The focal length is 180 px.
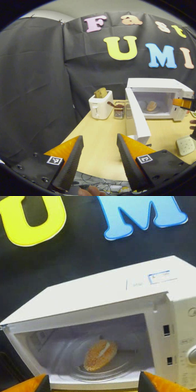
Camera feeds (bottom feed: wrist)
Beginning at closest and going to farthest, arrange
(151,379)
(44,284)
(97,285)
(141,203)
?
(151,379) < (97,285) < (141,203) < (44,284)

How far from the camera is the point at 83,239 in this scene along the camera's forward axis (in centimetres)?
62.8

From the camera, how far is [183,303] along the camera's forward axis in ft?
0.720

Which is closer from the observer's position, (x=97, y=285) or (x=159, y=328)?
(x=159, y=328)

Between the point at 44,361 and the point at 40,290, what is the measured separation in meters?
0.388

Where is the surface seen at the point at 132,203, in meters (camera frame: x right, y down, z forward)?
(0.128, -0.379, 0.557)

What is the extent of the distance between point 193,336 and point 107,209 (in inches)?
22.07

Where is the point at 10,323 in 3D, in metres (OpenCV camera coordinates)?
(-0.174, 0.064, 0.311)

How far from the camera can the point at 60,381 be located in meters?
0.377

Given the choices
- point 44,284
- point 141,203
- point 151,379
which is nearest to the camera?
point 151,379

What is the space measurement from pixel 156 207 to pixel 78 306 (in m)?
0.520

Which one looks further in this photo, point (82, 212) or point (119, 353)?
point (82, 212)

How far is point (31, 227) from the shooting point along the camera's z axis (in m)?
0.628

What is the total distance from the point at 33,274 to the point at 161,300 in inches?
22.56

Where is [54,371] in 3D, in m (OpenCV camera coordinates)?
(-0.113, 0.230, 0.408)

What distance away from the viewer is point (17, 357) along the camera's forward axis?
12.84 inches

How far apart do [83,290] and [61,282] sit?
0.319m

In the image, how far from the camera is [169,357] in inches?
11.05

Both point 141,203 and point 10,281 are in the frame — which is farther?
point 10,281

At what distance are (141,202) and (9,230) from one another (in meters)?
0.542

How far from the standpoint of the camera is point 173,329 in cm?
24.4

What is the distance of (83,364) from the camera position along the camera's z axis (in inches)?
16.11

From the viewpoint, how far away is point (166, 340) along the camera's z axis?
27.0 centimetres
